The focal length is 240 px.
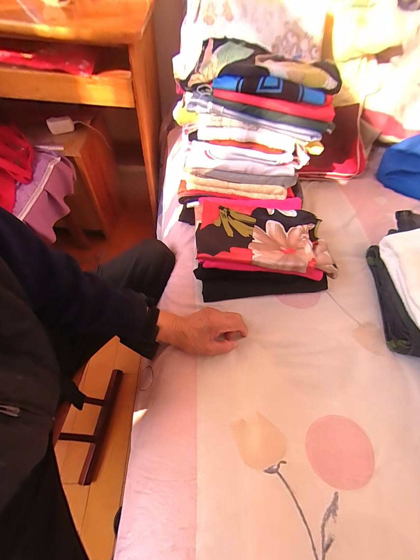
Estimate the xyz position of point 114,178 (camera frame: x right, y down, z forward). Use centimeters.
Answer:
(-43.0, -46.0, 109.9)

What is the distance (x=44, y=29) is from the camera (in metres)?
0.572

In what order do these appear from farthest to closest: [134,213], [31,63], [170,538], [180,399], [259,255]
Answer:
[134,213] > [31,63] > [259,255] > [180,399] > [170,538]

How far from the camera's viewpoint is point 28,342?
25.8 cm

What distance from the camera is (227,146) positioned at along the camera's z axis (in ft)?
1.778

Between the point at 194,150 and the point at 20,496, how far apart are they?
0.721 meters

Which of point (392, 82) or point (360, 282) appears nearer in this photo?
point (360, 282)

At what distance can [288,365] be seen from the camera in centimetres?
44.1

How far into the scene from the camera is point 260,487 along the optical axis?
0.348 meters

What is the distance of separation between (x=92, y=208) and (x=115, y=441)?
2.893 feet

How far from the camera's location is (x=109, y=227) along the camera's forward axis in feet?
3.823

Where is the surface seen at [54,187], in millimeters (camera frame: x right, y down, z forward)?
(-491, -292, 769)

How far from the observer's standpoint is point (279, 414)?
397mm

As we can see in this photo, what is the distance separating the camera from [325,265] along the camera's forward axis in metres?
0.498

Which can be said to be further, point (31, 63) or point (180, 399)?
point (31, 63)

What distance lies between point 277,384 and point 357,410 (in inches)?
5.37

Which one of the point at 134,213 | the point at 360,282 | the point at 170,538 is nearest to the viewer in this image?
the point at 170,538

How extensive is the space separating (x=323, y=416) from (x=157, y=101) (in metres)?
1.211

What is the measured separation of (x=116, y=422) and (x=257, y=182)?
84.0 centimetres

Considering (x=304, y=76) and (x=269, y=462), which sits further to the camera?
(x=304, y=76)

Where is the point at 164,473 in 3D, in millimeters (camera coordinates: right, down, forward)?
(-68, 286, 359)

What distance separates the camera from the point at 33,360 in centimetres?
26.7

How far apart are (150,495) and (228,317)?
0.941ft
